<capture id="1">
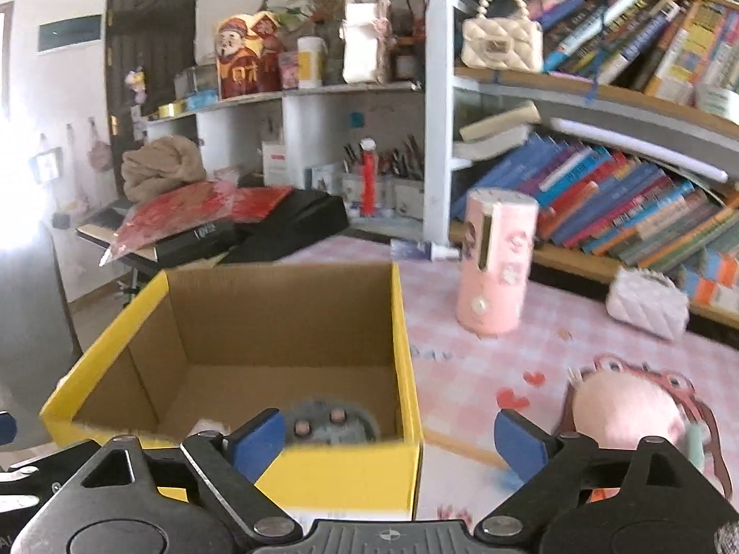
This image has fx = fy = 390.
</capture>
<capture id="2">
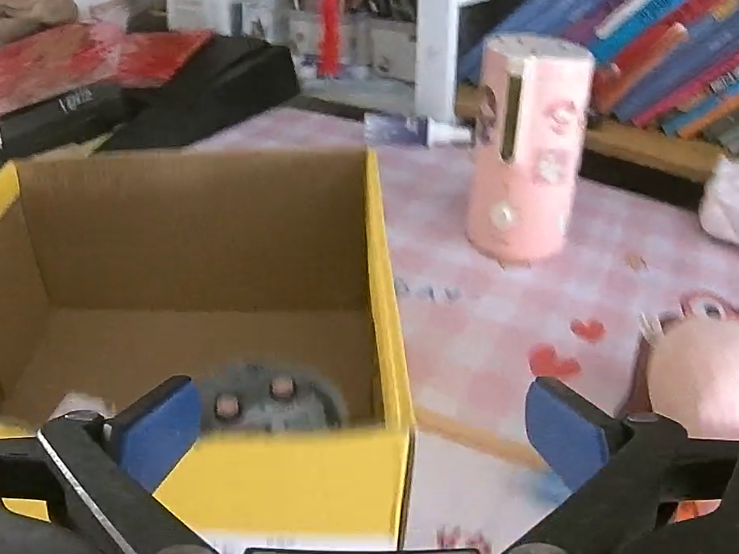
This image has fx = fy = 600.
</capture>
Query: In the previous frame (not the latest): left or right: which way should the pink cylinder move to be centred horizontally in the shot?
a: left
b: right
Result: a
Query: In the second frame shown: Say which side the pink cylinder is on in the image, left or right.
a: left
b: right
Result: b
